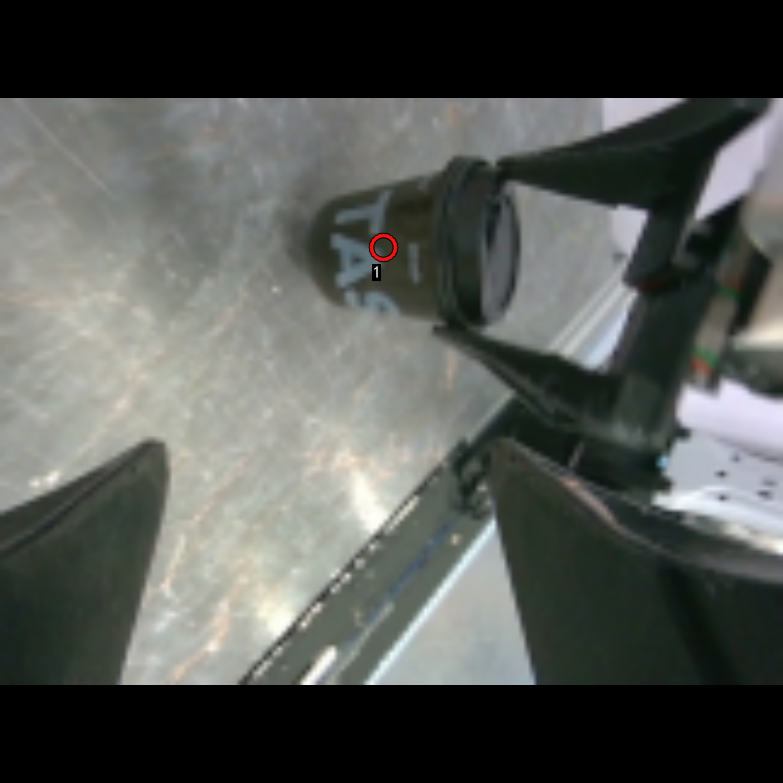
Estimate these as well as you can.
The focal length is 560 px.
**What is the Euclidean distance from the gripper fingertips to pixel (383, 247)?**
16.3 centimetres.

